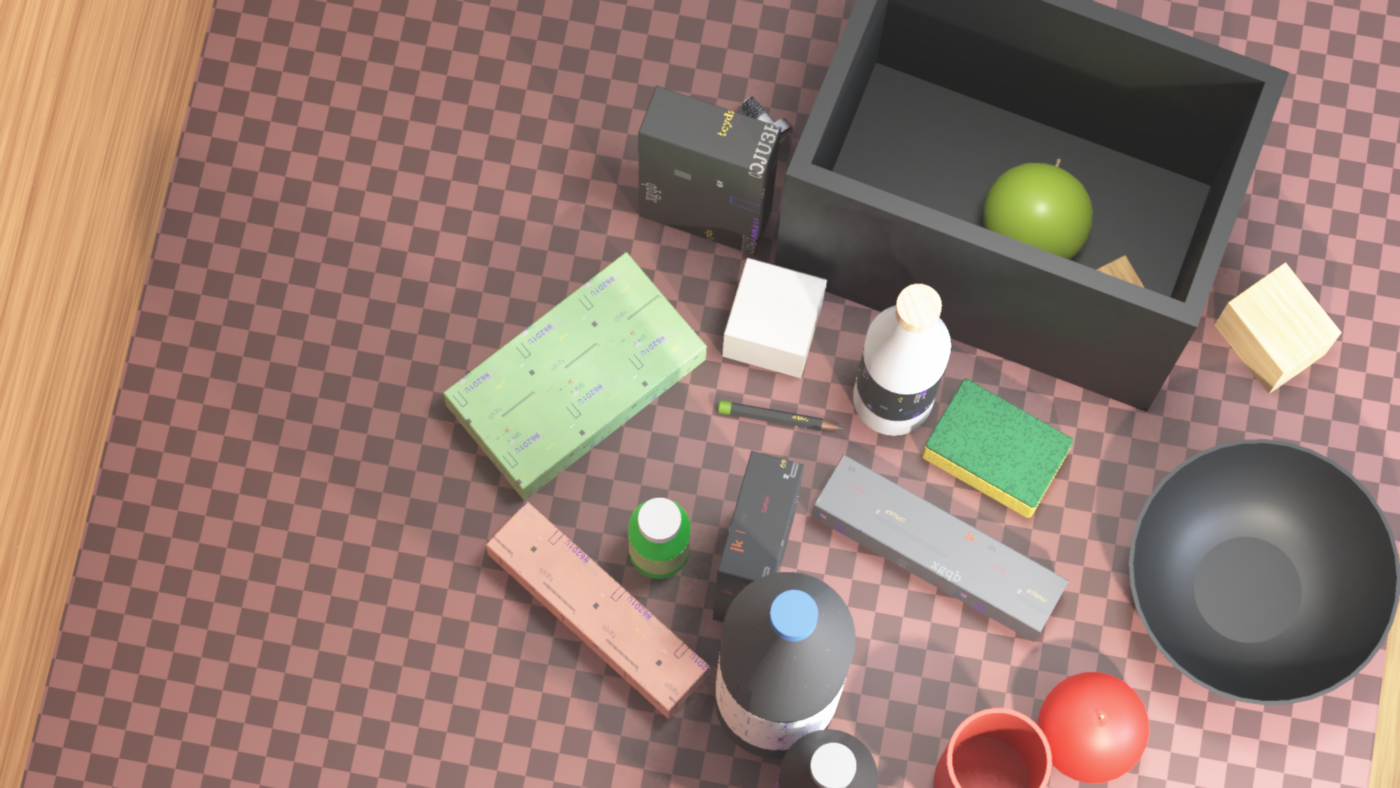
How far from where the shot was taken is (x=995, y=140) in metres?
2.365

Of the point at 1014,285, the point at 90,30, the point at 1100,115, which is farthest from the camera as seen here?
the point at 1100,115

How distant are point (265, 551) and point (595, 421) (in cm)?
26.2

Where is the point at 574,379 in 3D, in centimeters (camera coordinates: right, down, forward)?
(-9.3, -1.1, 227.3)

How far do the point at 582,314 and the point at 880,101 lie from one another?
0.293 metres

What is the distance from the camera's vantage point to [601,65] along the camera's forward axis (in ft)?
7.808

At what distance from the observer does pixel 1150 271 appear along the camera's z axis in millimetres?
2339

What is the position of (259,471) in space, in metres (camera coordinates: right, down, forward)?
(-0.327, 0.058, 2.289)

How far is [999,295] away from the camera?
219.2cm

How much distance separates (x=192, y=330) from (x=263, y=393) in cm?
7.4

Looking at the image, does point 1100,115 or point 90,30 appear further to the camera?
point 1100,115

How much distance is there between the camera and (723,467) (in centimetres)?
229.5

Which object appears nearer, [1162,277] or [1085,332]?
[1085,332]

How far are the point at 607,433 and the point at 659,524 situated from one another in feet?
0.439

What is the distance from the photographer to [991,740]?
223.9cm

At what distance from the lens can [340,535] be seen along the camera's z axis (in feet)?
7.469

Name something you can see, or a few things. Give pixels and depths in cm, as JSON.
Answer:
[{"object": "box", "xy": [706, 169], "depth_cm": 219.5}, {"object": "sponge", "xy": [997, 448], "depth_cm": 226.4}]

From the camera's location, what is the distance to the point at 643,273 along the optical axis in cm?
229.6
